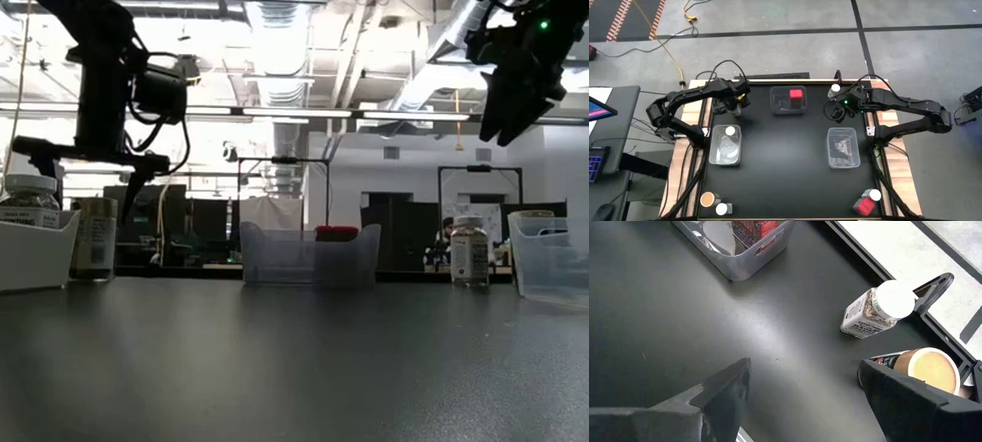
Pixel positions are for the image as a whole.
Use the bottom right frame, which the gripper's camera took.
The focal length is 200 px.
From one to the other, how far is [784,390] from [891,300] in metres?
0.179

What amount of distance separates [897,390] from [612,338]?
353 millimetres

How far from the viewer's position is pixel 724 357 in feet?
0.941

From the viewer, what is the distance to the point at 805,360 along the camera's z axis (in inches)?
11.70

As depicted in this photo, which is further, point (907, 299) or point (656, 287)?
point (656, 287)

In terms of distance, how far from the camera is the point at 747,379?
10.5cm

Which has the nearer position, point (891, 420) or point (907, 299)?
point (891, 420)

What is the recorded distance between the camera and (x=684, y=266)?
0.316 metres

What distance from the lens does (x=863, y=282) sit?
0.342 m

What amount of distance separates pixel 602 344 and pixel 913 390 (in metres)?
0.366

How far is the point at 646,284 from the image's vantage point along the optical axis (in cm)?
30.3

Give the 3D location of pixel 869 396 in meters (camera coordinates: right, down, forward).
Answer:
(0.040, 0.030, 0.096)

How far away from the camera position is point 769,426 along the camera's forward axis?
0.884ft

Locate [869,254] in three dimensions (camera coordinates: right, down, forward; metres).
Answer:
(0.140, -0.134, 0.335)

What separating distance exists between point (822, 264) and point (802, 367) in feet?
0.596

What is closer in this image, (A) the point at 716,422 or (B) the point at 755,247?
(A) the point at 716,422

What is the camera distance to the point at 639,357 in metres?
0.276
